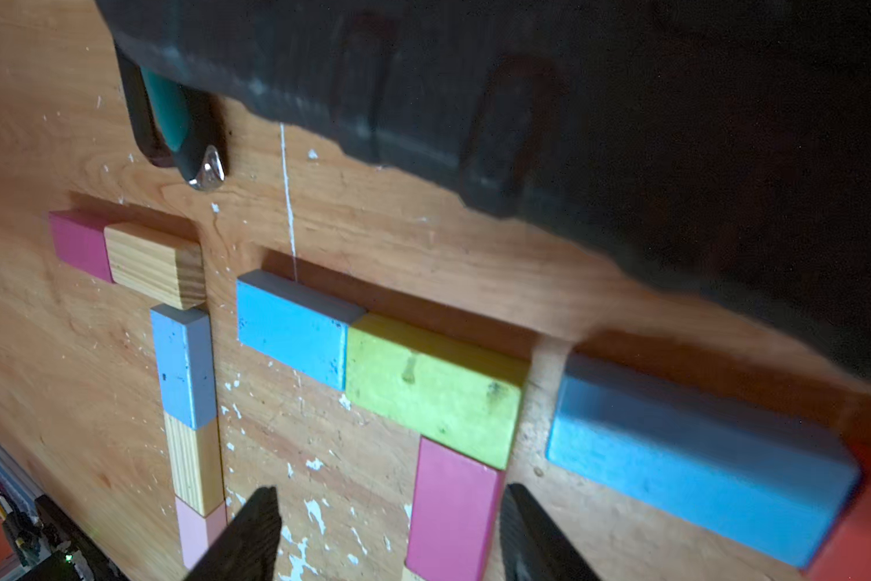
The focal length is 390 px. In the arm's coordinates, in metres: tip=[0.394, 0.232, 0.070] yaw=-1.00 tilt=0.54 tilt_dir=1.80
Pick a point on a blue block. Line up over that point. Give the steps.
Blue block: pixel (748, 471)
Where the gripper would land: (452, 423)
Gap right in the picture ≈ 0.073 m
Gap up in the picture ≈ 0.012 m (measured parallel to the ground, though from here the point appears below the landing spot)
Picture right, in the arm's axes = (cos(yaw), sin(yaw)) = (cos(-1.00), sin(-1.00)) = (0.540, -0.841)
Picture up, in the arm's axes = (-sin(yaw), cos(yaw)) = (0.841, 0.540)
Move = gap right × picture right + gap up × picture up = 0.073 × (0.540, -0.841) + 0.012 × (0.841, 0.540) = (0.050, -0.055) m
New position = tip + move = (0.394, 0.232) + (0.050, -0.055) = (0.444, 0.177) m
Distance to move = √(0.050² + (-0.055)²) = 0.074 m
Lined up to begin with (within 0.02 m)? 0.074 ≥ 0.02, so no
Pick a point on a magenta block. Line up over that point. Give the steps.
Magenta block: pixel (76, 227)
Where the gripper would land: (452, 423)
Gap right in the picture ≈ -0.233 m
Gap up in the picture ≈ 0.041 m
Picture right, in the arm's axes = (cos(yaw), sin(yaw)) = (cos(-1.00), sin(-1.00)) = (0.540, -0.841)
Picture up, in the arm's axes = (-sin(yaw), cos(yaw)) = (0.841, 0.540)
Move = gap right × picture right + gap up × picture up = -0.233 × (0.540, -0.841) + 0.041 × (0.841, 0.540) = (-0.091, 0.218) m
New position = tip + move = (0.394, 0.232) + (-0.091, 0.218) = (0.303, 0.450) m
Distance to move = √((-0.091)² + 0.218²) = 0.236 m
Lined up to begin with (within 0.02 m)? 0.236 ≥ 0.02, so no
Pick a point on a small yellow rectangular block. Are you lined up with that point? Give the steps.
Small yellow rectangular block: pixel (154, 259)
Where the gripper would land: (452, 423)
Gap right in the picture ≈ -0.159 m
Gap up in the picture ≈ 0.032 m
Picture right, in the arm's axes = (cos(yaw), sin(yaw)) = (cos(-1.00), sin(-1.00)) = (0.540, -0.841)
Picture up, in the arm's axes = (-sin(yaw), cos(yaw)) = (0.841, 0.540)
Move = gap right × picture right + gap up × picture up = -0.159 × (0.540, -0.841) + 0.032 × (0.841, 0.540) = (-0.059, 0.151) m
New position = tip + move = (0.394, 0.232) + (-0.059, 0.151) = (0.335, 0.383) m
Distance to move = √((-0.059)² + 0.151²) = 0.162 m
Lined up (within 0.02 m)? 0.162 ≥ 0.02, so no
